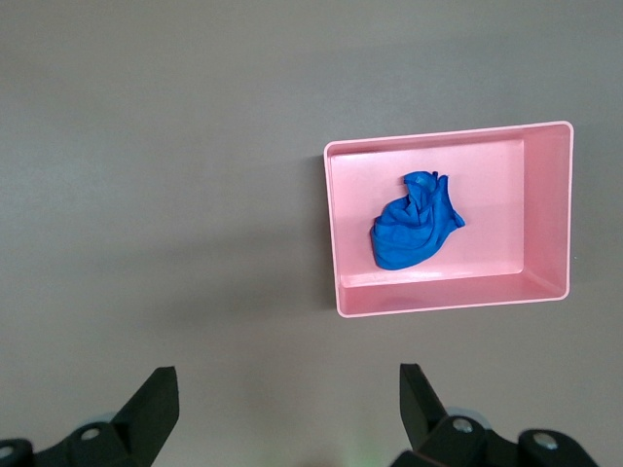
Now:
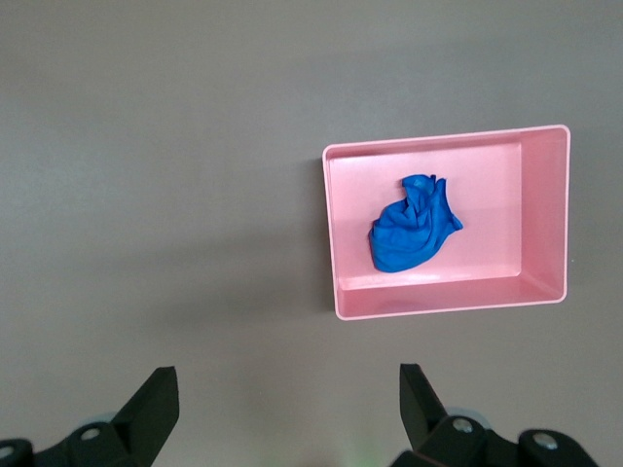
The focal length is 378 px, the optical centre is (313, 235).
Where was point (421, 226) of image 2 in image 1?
[422, 223]
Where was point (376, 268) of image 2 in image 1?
[377, 265]
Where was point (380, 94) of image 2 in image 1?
[381, 91]
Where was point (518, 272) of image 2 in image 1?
[520, 270]
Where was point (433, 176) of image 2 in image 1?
[435, 173]
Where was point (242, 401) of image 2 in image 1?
[244, 398]
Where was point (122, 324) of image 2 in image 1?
[123, 321]
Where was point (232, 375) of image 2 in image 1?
[233, 372]
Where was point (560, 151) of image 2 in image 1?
[563, 147]
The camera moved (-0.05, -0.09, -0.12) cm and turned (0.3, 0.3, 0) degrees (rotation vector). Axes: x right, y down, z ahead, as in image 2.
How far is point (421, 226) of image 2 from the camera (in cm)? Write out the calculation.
Match in image 1: (422, 223)
Lens distortion: small
With the camera's turn undone = (422, 223) rotated by (-0.3, -0.3, 0) degrees = (420, 225)
Disparity in x = 420 - 421 = -1 px, too small to triangulate
Depth ≈ 57.6 cm
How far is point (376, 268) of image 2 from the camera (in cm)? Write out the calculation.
Match in image 1: (377, 265)
Lens distortion: small
With the camera's turn undone = (377, 265) rotated by (-0.3, -0.3, 0) degrees = (375, 267)
Disparity in x = 375 - 376 = -1 px, too small to triangulate
Depth ≈ 61.6 cm
